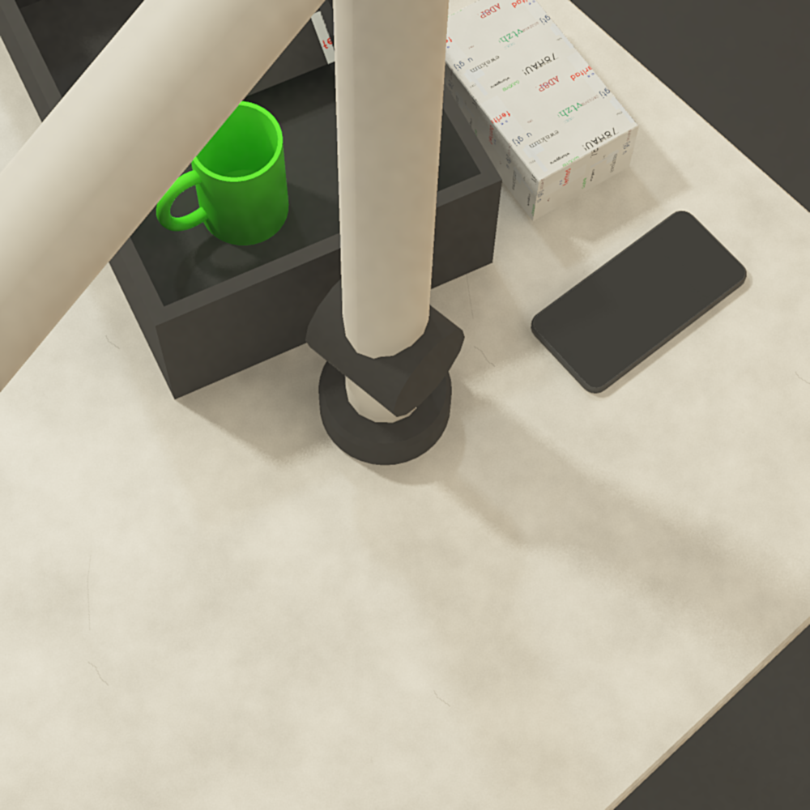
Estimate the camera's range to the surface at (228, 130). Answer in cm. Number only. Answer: 132
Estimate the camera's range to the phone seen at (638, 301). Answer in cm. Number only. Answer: 133
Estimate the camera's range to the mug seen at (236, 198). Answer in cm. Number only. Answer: 129
